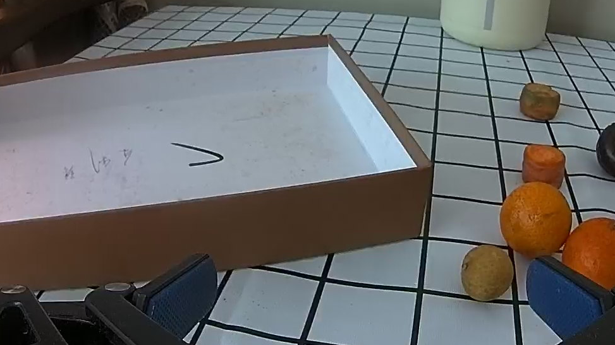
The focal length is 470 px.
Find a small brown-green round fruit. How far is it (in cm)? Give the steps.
Location: (487, 271)
Endpoints: (487, 245), (487, 301)
Span in the image = 301 - 245 = 56 px
Actual span ≈ 2.6 cm
Distance from the camera = focal length * actual span / span in the image = 470 * 2.6 / 56 = 21.8 cm
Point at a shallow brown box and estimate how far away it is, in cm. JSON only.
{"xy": [80, 175], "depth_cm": 27.8}
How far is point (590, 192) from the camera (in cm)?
29.4
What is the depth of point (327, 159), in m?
0.315
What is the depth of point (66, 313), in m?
0.079
